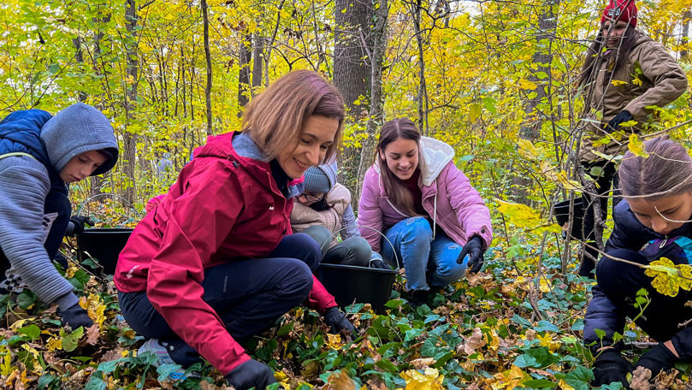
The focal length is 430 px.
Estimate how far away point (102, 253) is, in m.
2.600
